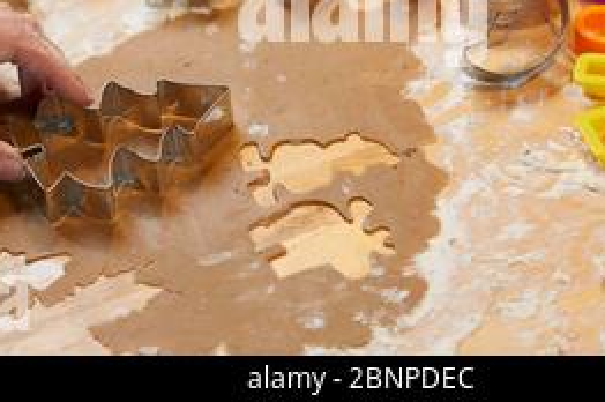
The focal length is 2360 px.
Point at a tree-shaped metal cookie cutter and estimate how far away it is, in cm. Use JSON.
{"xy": [118, 144], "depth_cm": 108.3}
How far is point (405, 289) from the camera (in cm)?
100.4
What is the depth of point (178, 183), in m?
1.056
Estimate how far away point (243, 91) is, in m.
1.102
